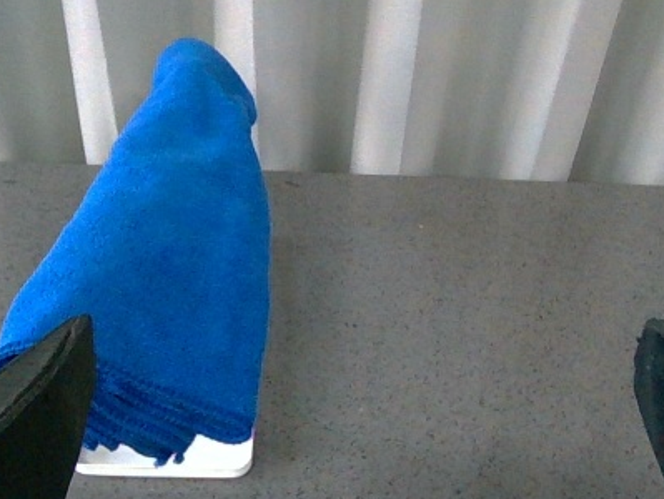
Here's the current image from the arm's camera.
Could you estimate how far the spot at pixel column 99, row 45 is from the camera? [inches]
23.6 in or so.
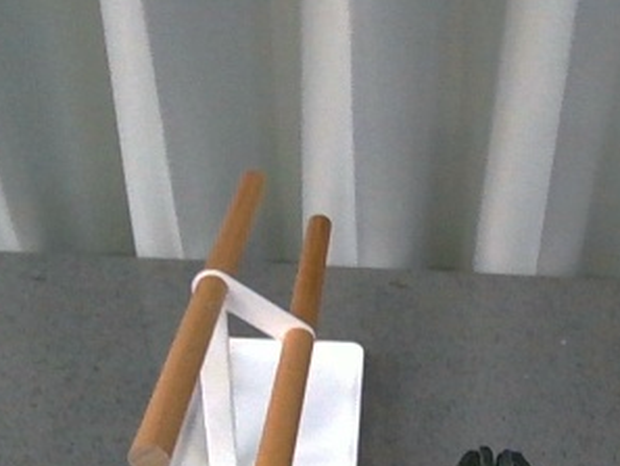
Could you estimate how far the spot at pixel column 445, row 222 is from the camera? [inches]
27.8 in or so.
